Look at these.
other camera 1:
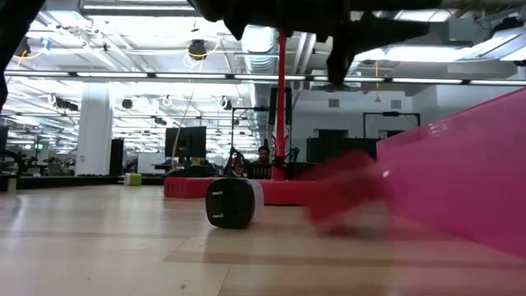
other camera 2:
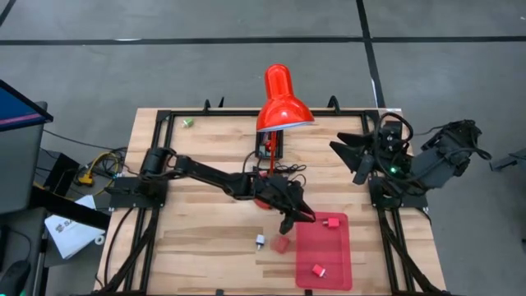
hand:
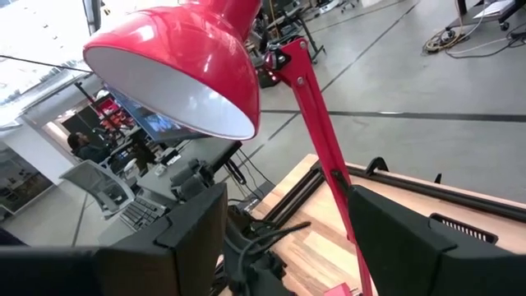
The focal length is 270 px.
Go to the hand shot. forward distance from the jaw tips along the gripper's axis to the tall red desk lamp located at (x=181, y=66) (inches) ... 1.8
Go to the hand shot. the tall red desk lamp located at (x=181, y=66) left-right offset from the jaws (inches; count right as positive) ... -2.1
